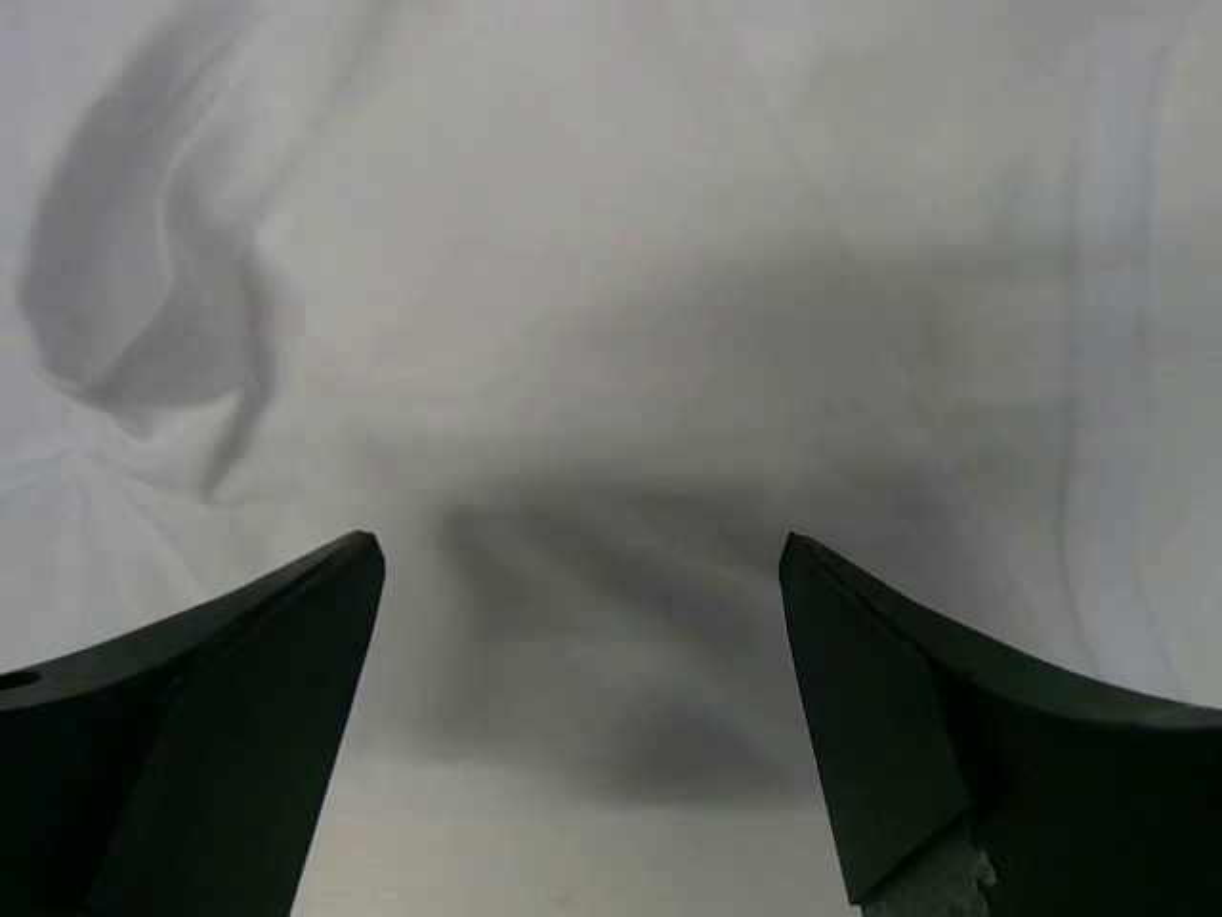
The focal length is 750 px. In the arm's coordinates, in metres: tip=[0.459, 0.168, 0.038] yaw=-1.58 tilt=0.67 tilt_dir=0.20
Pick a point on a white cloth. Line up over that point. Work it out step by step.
White cloth: pixel (587, 297)
Where the gripper would land: (600, 520)
Offset right in the picture: about -0.003 m
Offset up in the picture: about 0.050 m
Picture right, in the arm's axes = (cos(yaw), sin(yaw)) = (cos(-1.58), sin(-1.58)) = (-0.009, -1.000)
Picture up, in the arm's axes = (-sin(yaw), cos(yaw)) = (1.000, -0.009)
Move = offset right * picture right + offset up * picture up = -0.003 * (-0.009, -1.000) + 0.050 * (1.000, -0.009) = (0.050, 0.003) m
Target = tip + move = (0.459, 0.168) + (0.050, 0.003) = (0.509, 0.171) m
Distance to move = sqrt(0.050^2 + 0.003^2) = 0.050 m
Lined up before moving (within 0.02 m)? 0.050 >= 0.02, so no
